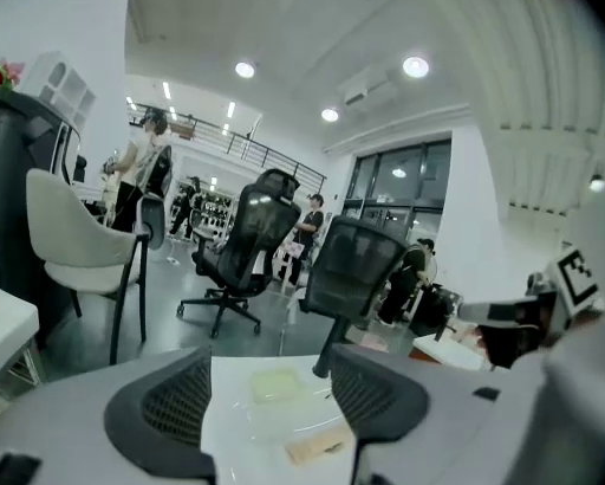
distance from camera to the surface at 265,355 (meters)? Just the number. 1.035
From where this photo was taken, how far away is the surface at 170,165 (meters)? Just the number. 1.277
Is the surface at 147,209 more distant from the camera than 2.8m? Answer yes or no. No
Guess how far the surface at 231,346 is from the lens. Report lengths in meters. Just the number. 0.995
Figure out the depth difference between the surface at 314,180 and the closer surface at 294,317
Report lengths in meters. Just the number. 5.786
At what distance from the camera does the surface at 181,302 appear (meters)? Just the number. 1.107
